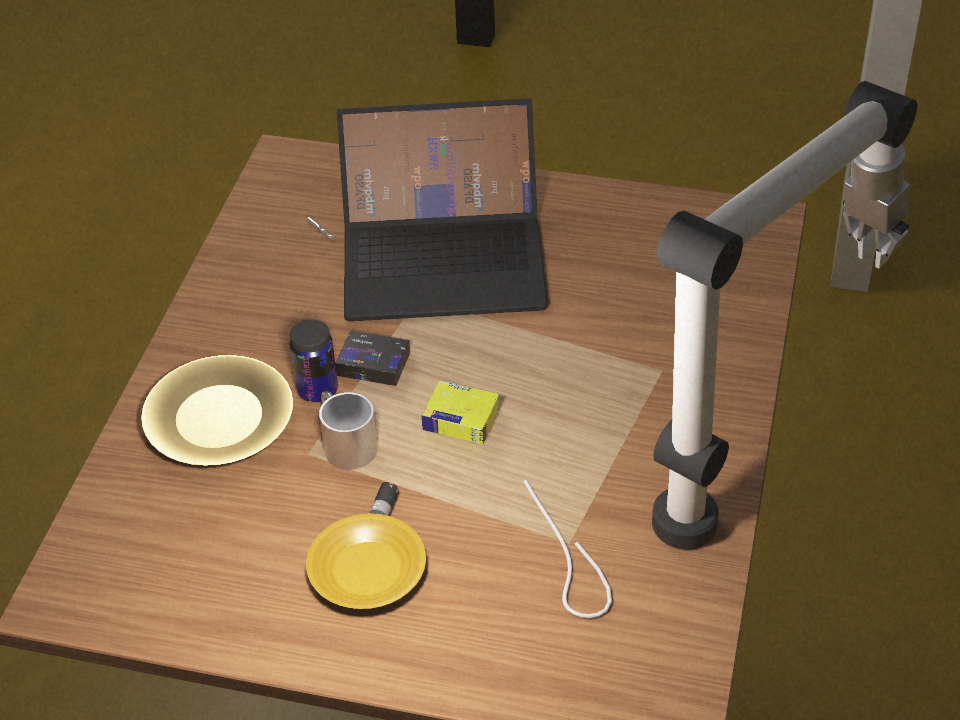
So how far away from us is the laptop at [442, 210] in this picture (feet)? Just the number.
8.6
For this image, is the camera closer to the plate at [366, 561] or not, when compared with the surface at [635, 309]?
Yes
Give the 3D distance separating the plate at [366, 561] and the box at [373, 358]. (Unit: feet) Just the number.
1.2
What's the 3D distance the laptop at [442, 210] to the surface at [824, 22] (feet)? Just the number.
7.9
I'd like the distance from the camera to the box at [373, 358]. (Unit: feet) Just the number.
7.8
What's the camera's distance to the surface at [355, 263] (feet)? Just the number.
8.4
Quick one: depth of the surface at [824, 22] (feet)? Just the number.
15.3
